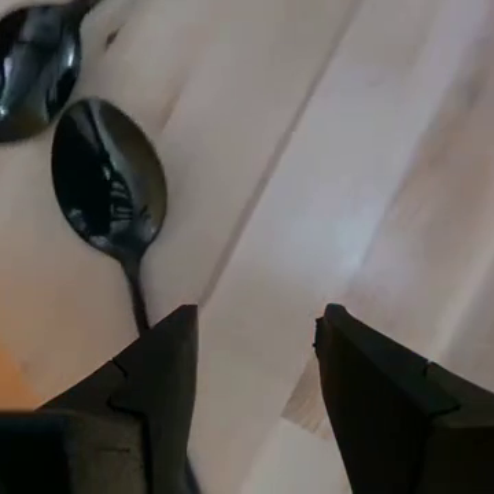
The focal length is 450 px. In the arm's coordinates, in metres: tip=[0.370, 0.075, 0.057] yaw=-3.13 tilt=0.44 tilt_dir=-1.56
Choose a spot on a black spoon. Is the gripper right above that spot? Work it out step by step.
Black spoon: pixel (24, 70)
Going straight down, the gripper lands at: (242, 312)
Gap right in the image: about -0.078 m
Gap up in the image: about 0.086 m
Image right, in the arm's axes = (cos(yaw), sin(yaw)) = (cos(-3.13), sin(-3.13)) = (-1.000, -0.012)
Image up, in the arm's axes = (-sin(yaw), cos(yaw)) = (0.012, -1.000)
Move = gap right * image right + gap up * image up = -0.078 * (-1.000, -0.012) + 0.086 * (0.012, -1.000) = (0.079, -0.085) m
Target = tip + move = (0.370, 0.075) + (0.079, -0.085) = (0.449, -0.010) m
Distance to move = sqrt(0.079^2 + (-0.085)^2) = 0.116 m
Lined up (within 0.02 m)? 0.116 >= 0.02, so no
